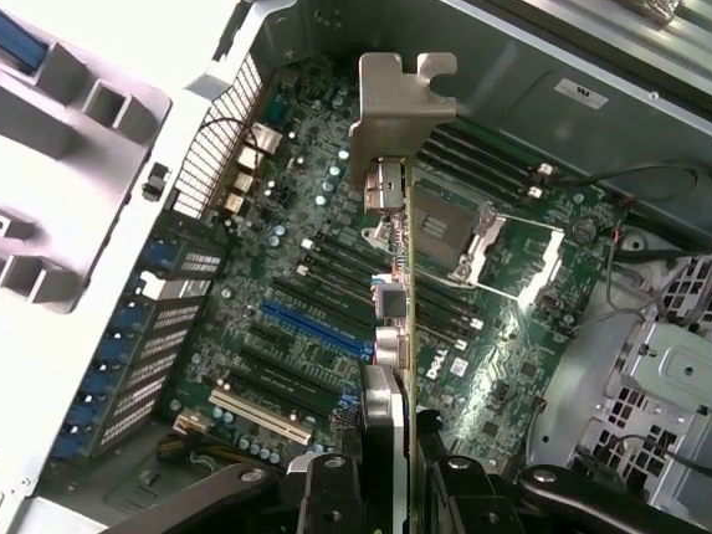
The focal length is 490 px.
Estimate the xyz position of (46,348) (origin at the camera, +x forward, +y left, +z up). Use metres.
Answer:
(0.412, 0.263, -0.069)

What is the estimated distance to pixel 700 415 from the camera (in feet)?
1.073

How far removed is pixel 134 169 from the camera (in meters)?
0.414

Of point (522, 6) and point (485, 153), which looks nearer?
point (522, 6)

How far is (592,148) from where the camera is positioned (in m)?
0.357

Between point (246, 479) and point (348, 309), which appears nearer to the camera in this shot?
point (246, 479)

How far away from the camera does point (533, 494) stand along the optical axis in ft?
0.323

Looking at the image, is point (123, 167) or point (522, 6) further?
point (123, 167)

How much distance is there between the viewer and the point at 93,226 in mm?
412

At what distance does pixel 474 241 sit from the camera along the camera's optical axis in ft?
1.306

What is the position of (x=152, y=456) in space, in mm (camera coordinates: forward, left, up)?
(335, 142, -132)

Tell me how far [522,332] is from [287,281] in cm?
19.7

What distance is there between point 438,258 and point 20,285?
0.330 metres

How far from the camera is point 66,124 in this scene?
0.402 meters

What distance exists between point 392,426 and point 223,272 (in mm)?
290

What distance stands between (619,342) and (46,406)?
0.423 meters

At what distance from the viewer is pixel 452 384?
39.9 cm

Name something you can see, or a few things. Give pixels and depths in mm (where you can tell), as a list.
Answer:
- motherboard [275, 263]: 398 mm
- gpu [392, 289]
